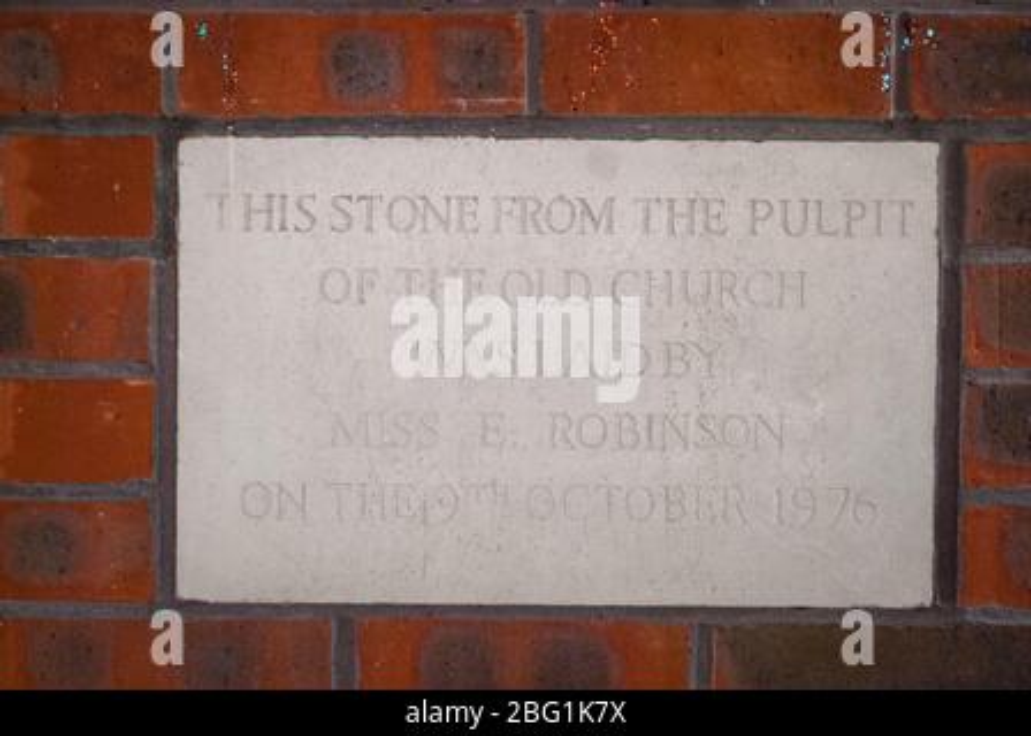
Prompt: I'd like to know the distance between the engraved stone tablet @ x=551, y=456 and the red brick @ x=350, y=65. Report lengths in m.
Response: Approximately 0.273m.

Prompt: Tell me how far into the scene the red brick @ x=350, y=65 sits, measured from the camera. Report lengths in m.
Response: About 0.975m.

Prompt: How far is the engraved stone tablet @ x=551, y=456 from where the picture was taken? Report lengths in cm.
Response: It's about 97.5cm away.

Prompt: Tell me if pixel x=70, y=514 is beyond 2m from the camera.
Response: no

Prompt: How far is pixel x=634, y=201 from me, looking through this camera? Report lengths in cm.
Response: I'd estimate 96.9cm.

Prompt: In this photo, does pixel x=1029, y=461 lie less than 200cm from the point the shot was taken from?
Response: yes

